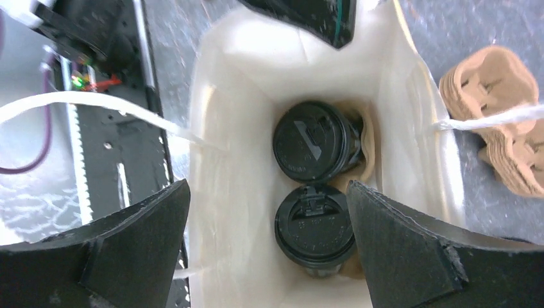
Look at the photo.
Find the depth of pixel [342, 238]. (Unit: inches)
The camera is 10.9 inches from pixel [342, 238].
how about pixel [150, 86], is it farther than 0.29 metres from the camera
Yep
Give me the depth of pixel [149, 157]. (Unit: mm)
Close to 403 millimetres.
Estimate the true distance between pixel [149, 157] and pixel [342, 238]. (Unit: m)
approx 0.290 metres
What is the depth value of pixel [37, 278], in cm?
Pixel [37, 278] sits about 5.3 centimetres away.
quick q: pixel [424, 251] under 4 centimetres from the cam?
Nope
